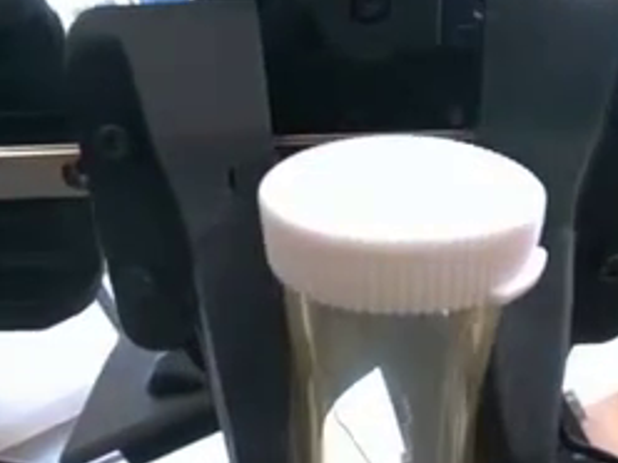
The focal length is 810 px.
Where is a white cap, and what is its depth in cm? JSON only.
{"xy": [402, 215], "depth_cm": 7.0}
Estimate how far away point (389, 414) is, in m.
0.079
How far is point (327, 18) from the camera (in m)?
0.133
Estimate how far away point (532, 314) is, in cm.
9.6
